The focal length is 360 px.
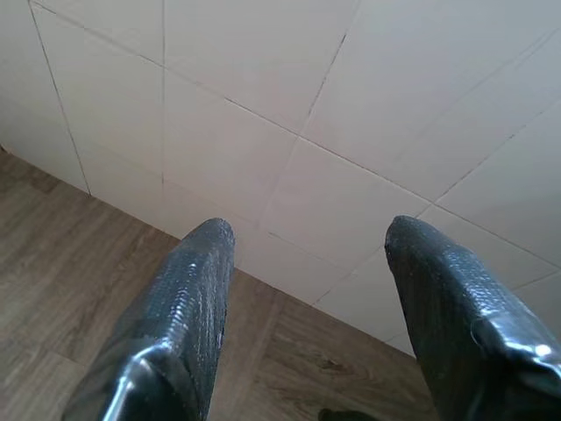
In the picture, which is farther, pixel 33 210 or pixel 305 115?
pixel 33 210

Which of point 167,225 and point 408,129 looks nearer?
point 408,129

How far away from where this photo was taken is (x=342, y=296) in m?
0.762

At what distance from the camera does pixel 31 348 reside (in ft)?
2.128

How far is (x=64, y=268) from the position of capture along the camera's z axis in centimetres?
73.8

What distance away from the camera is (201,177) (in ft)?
2.042

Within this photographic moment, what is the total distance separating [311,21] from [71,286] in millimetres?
686

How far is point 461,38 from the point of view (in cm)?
31.0

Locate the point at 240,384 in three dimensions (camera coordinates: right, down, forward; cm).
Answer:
(-8.1, 35.9, 71.3)

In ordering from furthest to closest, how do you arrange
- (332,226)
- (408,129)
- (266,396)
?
(266,396), (332,226), (408,129)

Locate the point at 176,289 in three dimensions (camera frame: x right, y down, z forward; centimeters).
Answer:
(-1.8, 1.5, 6.3)

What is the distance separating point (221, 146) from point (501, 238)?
412 mm

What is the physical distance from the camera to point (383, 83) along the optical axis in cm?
36.9

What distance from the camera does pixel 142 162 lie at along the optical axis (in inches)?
25.97

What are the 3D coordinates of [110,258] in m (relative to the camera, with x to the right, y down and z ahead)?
(-0.371, 0.115, 0.776)

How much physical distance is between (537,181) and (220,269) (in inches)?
16.97

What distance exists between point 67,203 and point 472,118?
823 millimetres

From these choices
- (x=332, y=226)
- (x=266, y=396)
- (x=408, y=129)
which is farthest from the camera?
(x=266, y=396)

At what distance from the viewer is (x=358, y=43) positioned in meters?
0.347

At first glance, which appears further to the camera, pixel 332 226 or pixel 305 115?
pixel 332 226

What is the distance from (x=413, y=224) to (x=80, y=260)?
0.816m

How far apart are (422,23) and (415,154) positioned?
0.503 ft

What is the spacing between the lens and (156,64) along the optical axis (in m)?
0.465
